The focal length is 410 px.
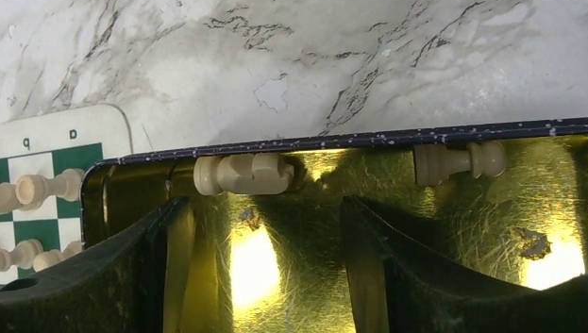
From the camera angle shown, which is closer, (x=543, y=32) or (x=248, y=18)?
(x=543, y=32)

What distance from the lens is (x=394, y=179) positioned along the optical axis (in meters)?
0.152

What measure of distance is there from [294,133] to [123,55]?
0.099 meters

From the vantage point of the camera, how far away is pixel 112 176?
150 millimetres

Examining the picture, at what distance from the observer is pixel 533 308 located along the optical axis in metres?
0.042

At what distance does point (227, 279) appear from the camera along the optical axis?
0.591ft

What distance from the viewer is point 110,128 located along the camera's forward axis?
0.202 metres

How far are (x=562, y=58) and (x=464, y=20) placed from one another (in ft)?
0.109

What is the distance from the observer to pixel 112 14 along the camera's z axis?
0.656ft

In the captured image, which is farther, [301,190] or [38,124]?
[38,124]

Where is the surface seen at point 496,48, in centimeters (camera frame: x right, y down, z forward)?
(7.0, -4.1, 14.1)

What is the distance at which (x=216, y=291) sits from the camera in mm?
183

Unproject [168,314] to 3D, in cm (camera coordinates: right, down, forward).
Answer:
(-3.6, 4.2, 11.6)

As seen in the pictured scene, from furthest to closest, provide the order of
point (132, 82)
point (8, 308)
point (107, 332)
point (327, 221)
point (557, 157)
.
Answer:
point (132, 82) > point (327, 221) > point (557, 157) > point (107, 332) > point (8, 308)

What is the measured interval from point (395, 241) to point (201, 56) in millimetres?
126

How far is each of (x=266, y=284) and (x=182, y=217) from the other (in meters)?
0.058

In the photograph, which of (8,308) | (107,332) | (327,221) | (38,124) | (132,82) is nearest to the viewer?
(8,308)

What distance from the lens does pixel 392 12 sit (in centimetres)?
15.3

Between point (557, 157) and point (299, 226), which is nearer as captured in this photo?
point (557, 157)

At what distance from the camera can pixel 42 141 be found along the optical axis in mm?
220

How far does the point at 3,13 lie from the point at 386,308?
26.6 centimetres

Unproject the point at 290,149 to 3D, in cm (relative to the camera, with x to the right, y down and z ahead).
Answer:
(-0.1, -0.5, 11.3)

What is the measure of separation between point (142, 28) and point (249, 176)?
0.098m
